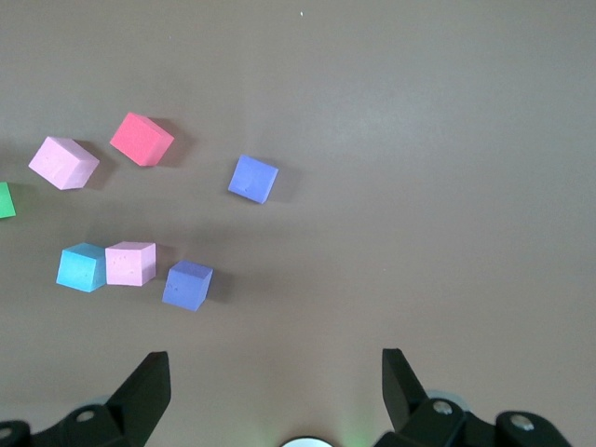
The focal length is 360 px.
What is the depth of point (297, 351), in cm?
67.6
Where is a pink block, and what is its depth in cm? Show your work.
Location: (60, 160)
Edge pixels: (51, 182), (76, 144)
Span in the image = sqrt((76 - 51)^2 + (182 - 144)^2) = 45 px
Actual span ≈ 7.6 cm
Depth = focal length * actual span / span in the image = 360 * 7.6 / 45 = 60.8 cm
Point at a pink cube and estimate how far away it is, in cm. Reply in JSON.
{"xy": [128, 260], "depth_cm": 59.5}
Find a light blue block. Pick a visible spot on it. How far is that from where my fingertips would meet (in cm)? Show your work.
Where the fingertips would meet: pixel (276, 356), depth ≈ 16.4 cm
Light blue block: pixel (81, 270), depth ≈ 59.8 cm
Forward = object depth - fingertip depth = 59.8 - 16.4 = 43.4 cm
Right of the fingertips ≈ -35.5 cm
Down from the fingertips ≈ 1.6 cm
Straight-line distance = sqrt(forward^2 + right^2 + down^2) = sqrt(43.4^2 + (-35.5)^2 + 1.6^2) = 56.1 cm
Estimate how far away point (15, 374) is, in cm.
69.7
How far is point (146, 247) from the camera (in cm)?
61.6
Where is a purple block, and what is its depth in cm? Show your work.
Location: (189, 278)
Edge pixels: (181, 306), (193, 262)
Span in the image = sqrt((193 - 181)^2 + (306 - 262)^2) = 46 px
Actual span ≈ 7.8 cm
Depth = focal length * actual span / span in the image = 360 * 7.8 / 46 = 61.0 cm
